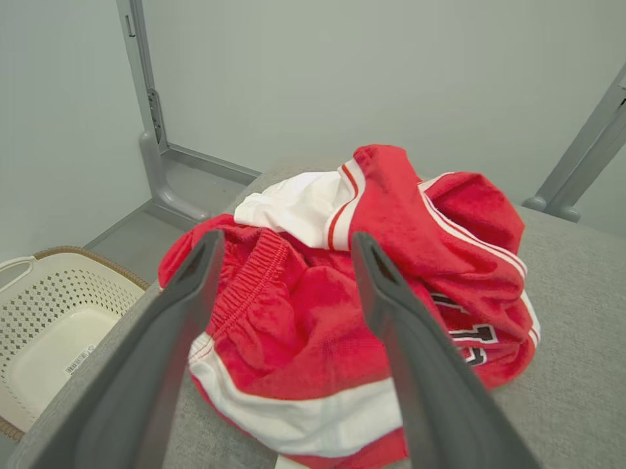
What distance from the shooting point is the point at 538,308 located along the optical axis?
0.935 ft

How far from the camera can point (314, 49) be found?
66.8cm

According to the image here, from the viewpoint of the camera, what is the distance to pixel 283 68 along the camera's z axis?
0.714 m

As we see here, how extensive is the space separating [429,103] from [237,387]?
0.669 meters

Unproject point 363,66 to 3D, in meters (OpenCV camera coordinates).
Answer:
(0.105, -0.347, 0.656)

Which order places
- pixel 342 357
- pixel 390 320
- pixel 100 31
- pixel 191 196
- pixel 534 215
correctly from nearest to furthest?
pixel 390 320 → pixel 342 357 → pixel 534 215 → pixel 100 31 → pixel 191 196

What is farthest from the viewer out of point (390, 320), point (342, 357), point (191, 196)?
point (191, 196)

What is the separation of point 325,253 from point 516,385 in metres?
0.161

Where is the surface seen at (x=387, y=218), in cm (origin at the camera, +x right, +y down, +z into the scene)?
(4.6, -1.0, 20.2)

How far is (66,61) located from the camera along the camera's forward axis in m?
0.446

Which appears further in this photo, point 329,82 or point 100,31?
point 329,82

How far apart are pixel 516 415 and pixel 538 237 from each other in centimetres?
21.6

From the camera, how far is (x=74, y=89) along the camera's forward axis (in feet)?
1.550

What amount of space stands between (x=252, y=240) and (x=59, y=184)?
0.521m

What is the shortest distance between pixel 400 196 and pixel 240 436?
0.584ft

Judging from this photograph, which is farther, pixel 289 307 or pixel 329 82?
pixel 329 82

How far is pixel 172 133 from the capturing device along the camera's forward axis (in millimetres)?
949

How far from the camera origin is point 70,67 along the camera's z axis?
45.5 centimetres

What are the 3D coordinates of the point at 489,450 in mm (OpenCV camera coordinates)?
(28, 35, 54)

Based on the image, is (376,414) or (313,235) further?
(313,235)

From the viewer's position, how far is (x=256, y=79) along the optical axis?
2.461 ft

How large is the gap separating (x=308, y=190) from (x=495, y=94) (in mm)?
534

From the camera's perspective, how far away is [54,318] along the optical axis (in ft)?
1.858
